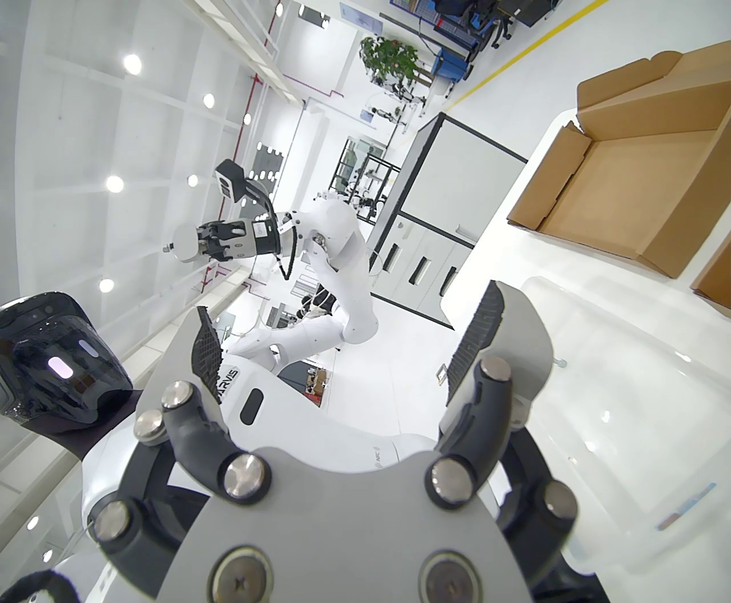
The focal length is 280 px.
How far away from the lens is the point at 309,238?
447mm

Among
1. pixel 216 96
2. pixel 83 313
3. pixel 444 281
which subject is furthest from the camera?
pixel 216 96

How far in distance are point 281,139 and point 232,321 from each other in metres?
4.043

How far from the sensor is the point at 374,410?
136.97 inches

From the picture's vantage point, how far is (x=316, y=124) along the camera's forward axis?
5428 mm

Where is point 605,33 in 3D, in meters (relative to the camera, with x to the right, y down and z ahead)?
(1.634, -1.702, 1.515)

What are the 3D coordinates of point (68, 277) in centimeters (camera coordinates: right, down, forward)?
(-334.9, -23.1, 308.3)

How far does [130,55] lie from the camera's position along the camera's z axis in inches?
105.54

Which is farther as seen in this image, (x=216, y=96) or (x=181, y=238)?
(x=216, y=96)

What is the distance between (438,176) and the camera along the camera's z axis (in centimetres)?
104.3

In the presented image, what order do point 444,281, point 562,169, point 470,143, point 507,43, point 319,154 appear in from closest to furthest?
point 562,169
point 470,143
point 444,281
point 507,43
point 319,154

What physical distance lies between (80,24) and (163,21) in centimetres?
107.0

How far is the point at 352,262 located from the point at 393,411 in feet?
9.701

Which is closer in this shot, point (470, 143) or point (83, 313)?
point (83, 313)

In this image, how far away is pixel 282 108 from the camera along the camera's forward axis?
212.52 inches

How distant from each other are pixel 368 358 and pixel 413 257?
11.196ft

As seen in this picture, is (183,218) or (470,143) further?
(183,218)

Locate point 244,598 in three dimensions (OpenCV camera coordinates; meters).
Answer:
(-0.018, 0.049, 0.042)

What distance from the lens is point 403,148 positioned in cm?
527.3

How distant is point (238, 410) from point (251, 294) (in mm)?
6176

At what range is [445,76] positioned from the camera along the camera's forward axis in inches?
178.04

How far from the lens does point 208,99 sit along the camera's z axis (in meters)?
4.029

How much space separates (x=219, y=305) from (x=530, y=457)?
6.590m
